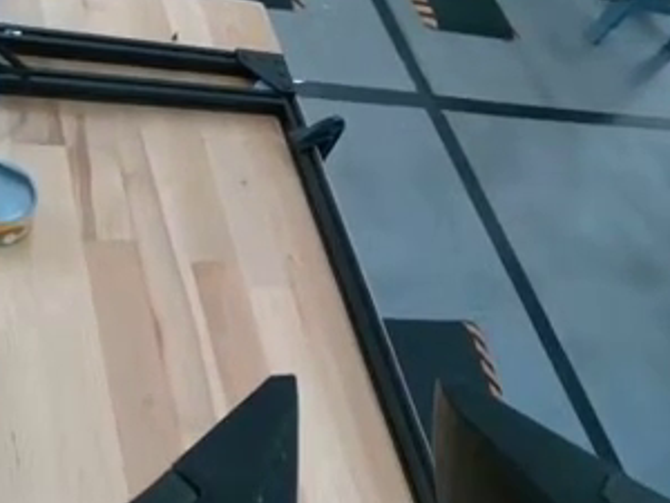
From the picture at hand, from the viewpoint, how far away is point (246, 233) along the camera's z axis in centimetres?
70.5

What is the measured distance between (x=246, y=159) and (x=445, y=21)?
2.339 meters

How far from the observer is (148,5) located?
2.699ft

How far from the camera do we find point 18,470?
488 millimetres

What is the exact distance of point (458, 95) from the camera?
8.706 feet

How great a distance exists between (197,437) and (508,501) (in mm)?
518

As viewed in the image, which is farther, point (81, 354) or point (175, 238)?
point (175, 238)

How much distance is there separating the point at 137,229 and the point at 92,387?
162 millimetres

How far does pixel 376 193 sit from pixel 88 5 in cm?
143.0

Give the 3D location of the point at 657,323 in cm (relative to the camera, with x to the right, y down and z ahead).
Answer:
(105.5, 23.8, 243.2)

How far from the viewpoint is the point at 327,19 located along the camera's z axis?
2545 millimetres

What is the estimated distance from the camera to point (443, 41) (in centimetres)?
280.3

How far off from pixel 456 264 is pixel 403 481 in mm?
1549

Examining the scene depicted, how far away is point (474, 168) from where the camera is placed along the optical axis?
2.446m

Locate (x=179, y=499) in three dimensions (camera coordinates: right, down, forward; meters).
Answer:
(-0.014, 0.023, 0.065)

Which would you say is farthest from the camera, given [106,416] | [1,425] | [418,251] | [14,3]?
[418,251]

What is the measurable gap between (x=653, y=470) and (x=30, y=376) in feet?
6.402

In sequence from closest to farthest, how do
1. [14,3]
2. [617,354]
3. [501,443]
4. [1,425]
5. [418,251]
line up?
[501,443]
[1,425]
[14,3]
[418,251]
[617,354]

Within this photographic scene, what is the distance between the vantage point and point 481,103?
2.685 meters

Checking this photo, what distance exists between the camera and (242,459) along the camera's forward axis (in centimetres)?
7.5

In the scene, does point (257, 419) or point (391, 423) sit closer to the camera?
point (257, 419)

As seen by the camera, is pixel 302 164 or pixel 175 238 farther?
pixel 302 164

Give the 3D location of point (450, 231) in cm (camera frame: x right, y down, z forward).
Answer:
(34.1, -5.8, 221.1)
